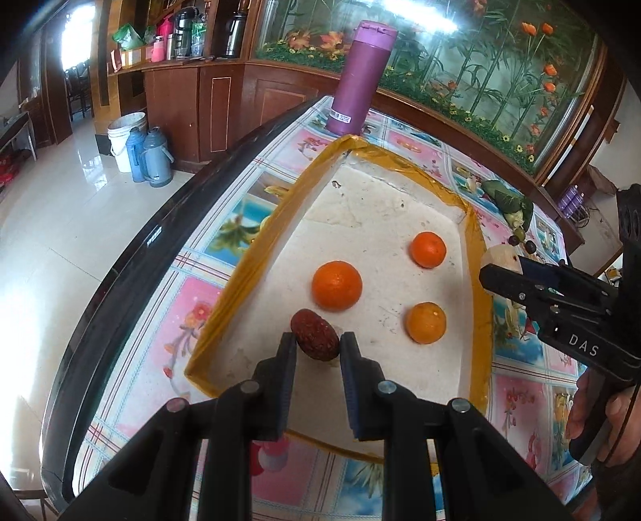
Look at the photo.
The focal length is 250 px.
### What's the range from the camera to the spot at pixel (136, 266)? In m, please.
about 0.157 m

### Could you estimate how far the spot at pixel (159, 227) is from the camera? In m, please.
about 0.182 m

### Is the spot at pixel (345, 259) less than 0.09 m out from the lens? Yes or no?
no

### What's the z-distance of the spot at pixel (287, 79) from the camera? In m, please.
about 0.942 m

### Pick the nearer of the spot at pixel (388, 424) and the spot at pixel (372, 211).
the spot at pixel (388, 424)

### How far off is the spot at pixel (362, 467) from whoever took this picture? In m, please.
about 0.121 m

